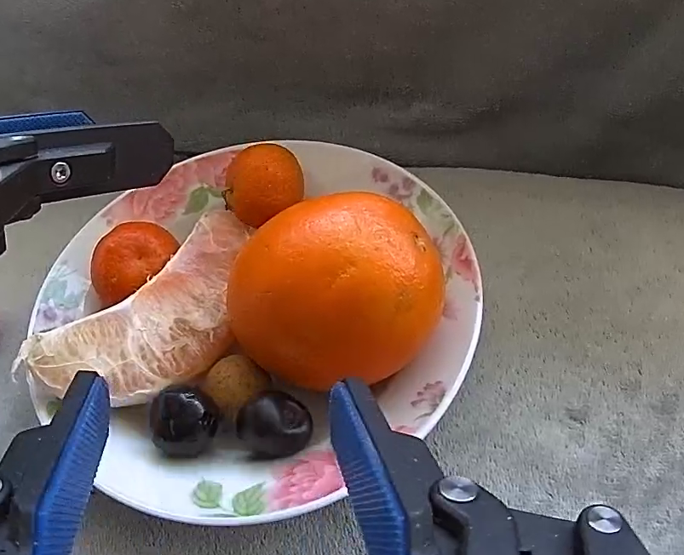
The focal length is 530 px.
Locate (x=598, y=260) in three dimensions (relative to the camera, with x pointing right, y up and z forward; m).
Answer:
(0.121, 0.007, 0.224)

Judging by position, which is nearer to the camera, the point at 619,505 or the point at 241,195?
the point at 619,505

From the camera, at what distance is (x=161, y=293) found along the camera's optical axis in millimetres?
186

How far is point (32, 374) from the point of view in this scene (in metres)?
0.156

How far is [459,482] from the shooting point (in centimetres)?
8.4

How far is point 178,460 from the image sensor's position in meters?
0.162

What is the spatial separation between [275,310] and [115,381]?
62mm

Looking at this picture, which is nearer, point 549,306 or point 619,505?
point 619,505

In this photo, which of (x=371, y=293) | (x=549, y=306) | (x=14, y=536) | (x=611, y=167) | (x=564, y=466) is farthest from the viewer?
(x=611, y=167)

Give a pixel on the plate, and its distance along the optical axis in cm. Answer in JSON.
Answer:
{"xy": [463, 351], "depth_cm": 16.7}

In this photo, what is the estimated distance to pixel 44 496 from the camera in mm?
68

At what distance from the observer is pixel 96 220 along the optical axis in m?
0.225

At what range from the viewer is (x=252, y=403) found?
0.533 feet

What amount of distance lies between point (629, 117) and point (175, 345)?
0.774ft

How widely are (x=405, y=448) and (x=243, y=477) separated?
80mm

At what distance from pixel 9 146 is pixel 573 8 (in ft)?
0.733

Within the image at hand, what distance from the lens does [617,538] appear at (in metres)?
0.071

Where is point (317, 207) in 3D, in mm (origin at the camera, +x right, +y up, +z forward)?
(-7, 21, 160)
